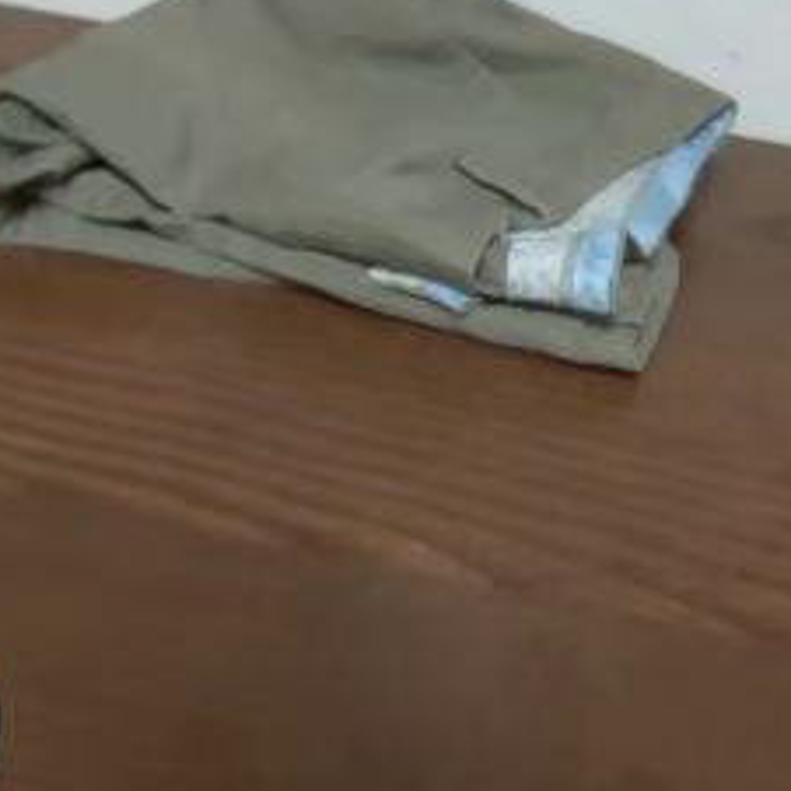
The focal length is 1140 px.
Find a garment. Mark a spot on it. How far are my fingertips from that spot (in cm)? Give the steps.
Where the fingertips would meet: pixel (518, 677), depth ≈ 9.5 cm
Garment: pixel (330, 127), depth ≈ 48.3 cm
Ahead = object depth − fingertip depth = 48.3 − 9.5 = 38.8 cm
Right of the fingertips ≈ -8.3 cm
Down from the fingertips ≈ -9.6 cm
Straight-line distance = √(ahead² + right² + down²) = √(38.8² + (-8.3)² + (-9.6)²) = 40.8 cm
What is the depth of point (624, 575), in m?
0.33
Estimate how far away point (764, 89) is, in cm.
59.8
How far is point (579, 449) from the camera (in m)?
0.38
